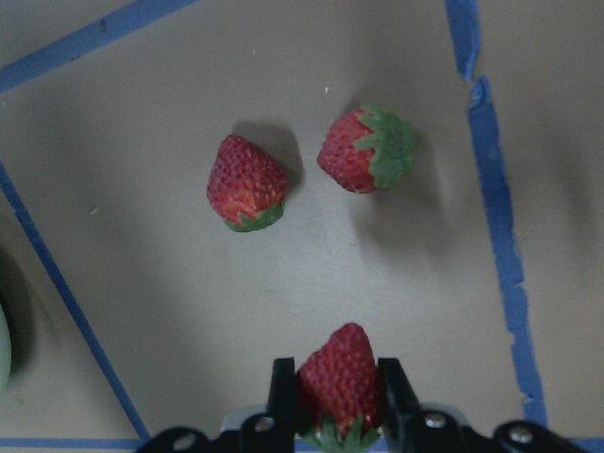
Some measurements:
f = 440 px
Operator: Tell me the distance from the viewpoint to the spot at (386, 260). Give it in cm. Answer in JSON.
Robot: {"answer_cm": 19.1}
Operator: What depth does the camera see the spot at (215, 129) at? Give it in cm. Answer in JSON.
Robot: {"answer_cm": 18.9}
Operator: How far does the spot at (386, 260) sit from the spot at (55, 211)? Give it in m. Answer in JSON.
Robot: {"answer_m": 0.175}
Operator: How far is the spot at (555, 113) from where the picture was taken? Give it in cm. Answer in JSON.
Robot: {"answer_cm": 15.1}
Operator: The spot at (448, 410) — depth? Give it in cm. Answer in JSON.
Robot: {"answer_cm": 21.1}
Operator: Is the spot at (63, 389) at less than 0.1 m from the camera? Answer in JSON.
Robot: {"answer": false}
